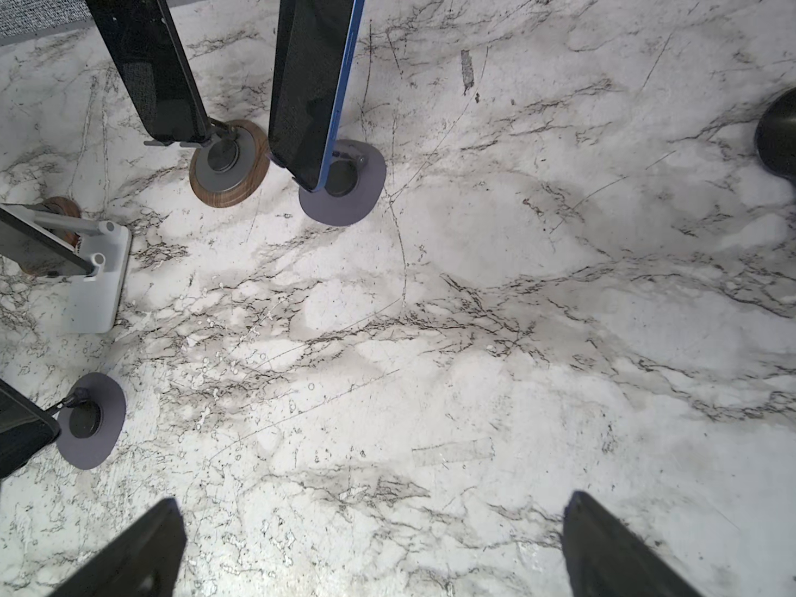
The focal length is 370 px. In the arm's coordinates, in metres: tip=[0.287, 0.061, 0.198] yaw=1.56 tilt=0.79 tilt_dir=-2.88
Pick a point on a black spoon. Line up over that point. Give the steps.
Black spoon: at (787, 128)
Spot straight below the gripper: (422, 460)
Offset right in the image ≈ 0.250 m
Offset up in the image ≈ 0.197 m
Image right, in the arm's axes = (cos(yaw), sin(yaw)) = (cos(1.56), sin(1.56)) = (0.011, 1.000)
Image up, in the arm's axes = (-sin(yaw), cos(yaw)) = (-1.000, 0.011)
Move = offset right × image right + offset up × image up = 0.250 × (0.011, 1.000) + 0.197 × (-1.000, 0.011) = (-0.194, 0.252) m
New position = tip + move = (0.287, 0.061) + (-0.194, 0.252) = (0.093, 0.313) m
Length of the move = √((-0.194)² + 0.252²) = 0.318 m
Lined up before moving (within 0.02 m)? 0.318 ≥ 0.02, so no
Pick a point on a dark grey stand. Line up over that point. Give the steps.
Dark grey stand: at (341, 205)
Spot straight below the gripper: (422, 460)
Offset right in the image ≈ -0.063 m
Offset up in the image ≈ 0.205 m
Image right, in the arm's axes = (cos(yaw), sin(yaw)) = (cos(1.56), sin(1.56)) = (0.011, 1.000)
Image up, in the arm's axes = (-sin(yaw), cos(yaw)) = (-1.000, 0.011)
Move = offset right × image right + offset up × image up = -0.063 × (0.011, 1.000) + 0.205 × (-1.000, 0.011) = (-0.206, -0.061) m
New position = tip + move = (0.287, 0.061) + (-0.206, -0.061) = (0.081, 0.000) m
Length of the move = √((-0.206)² + (-0.061)²) = 0.215 m
Lined up before moving (within 0.02 m)? 0.215 ≥ 0.02, so no
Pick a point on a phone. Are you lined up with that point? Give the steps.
Phone: at (319, 25)
Spot straight below the gripper: (422, 460)
Offset right in the image ≈ -0.037 m
Offset up in the image ≈ 0.239 m
Image right, in the arm's axes = (cos(yaw), sin(yaw)) = (cos(1.56), sin(1.56)) = (0.011, 1.000)
Image up, in the arm's axes = (-sin(yaw), cos(yaw)) = (-1.000, 0.011)
Move = offset right × image right + offset up × image up = -0.037 × (0.011, 1.000) + 0.239 × (-1.000, 0.011) = (-0.239, -0.034) m
New position = tip + move = (0.287, 0.061) + (-0.239, -0.034) = (0.048, 0.027) m
Length of the move = √((-0.239)² + (-0.034)²) = 0.241 m
Lined up (within 0.02 m)? 0.241 ≥ 0.02, so no
